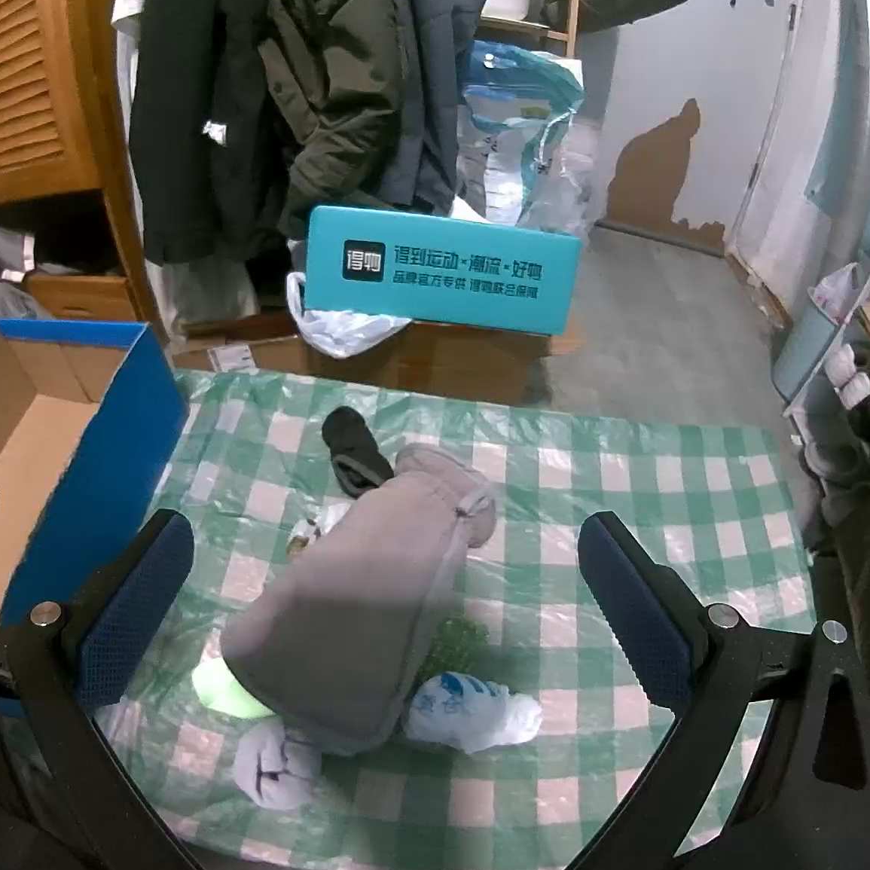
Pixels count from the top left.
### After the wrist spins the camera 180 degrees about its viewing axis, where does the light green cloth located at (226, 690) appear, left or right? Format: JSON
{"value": "right"}

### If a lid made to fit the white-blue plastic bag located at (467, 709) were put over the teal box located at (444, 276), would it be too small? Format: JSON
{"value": "yes"}

